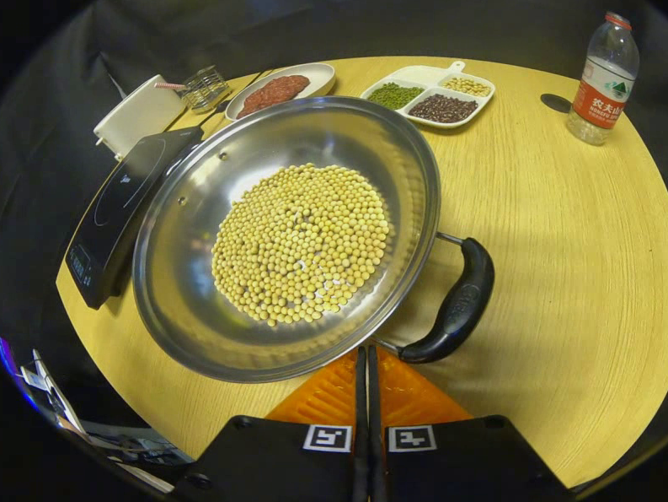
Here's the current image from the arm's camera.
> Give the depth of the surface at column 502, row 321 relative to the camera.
16.7 cm
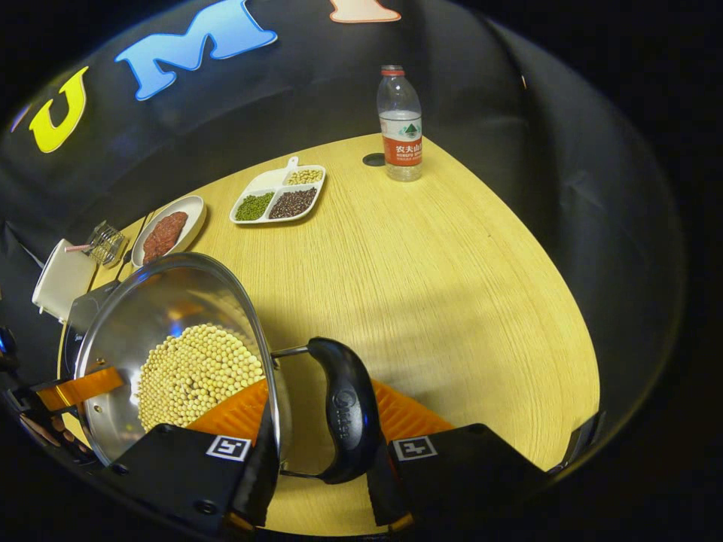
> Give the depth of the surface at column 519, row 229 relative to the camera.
28.8 cm
